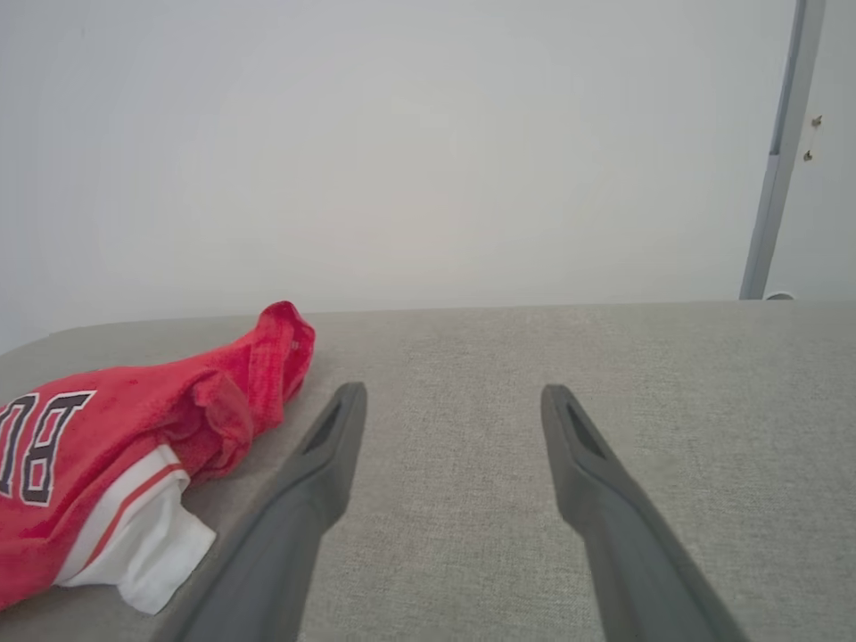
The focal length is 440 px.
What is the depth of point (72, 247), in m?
0.685
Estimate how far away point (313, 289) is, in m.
0.650
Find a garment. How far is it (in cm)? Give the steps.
Location: (56, 463)
Edges: (59, 380), (139, 611)
Apparent size = sqrt((139 - 59)^2 + (611 - 380)^2) = 244 px
Actual size: about 12.9 cm
Depth = focal length * actual size / apparent size = 440 * 12.9 / 244 = 23.3 cm
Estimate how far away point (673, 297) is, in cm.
56.8
